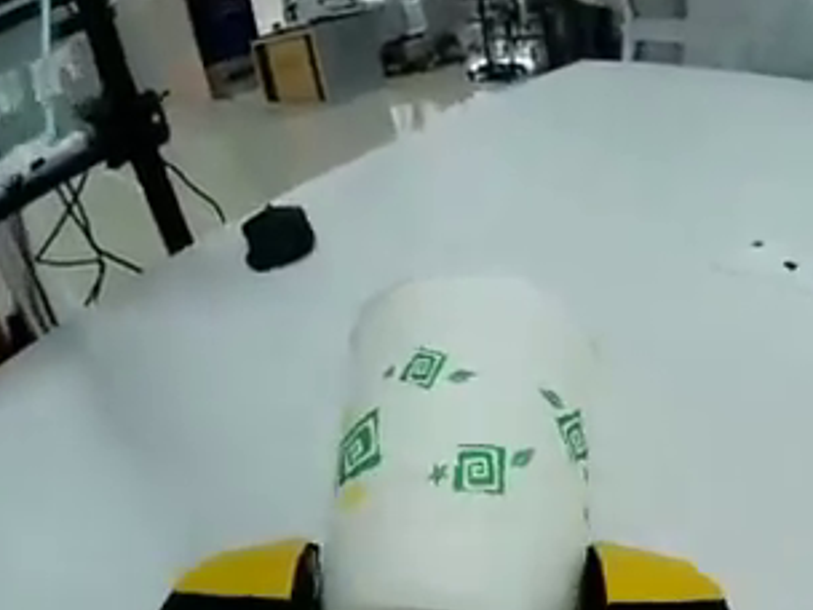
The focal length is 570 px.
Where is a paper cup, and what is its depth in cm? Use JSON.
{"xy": [461, 458], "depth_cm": 9.5}
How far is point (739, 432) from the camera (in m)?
0.23
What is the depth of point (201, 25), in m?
5.21
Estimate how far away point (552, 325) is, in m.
0.12
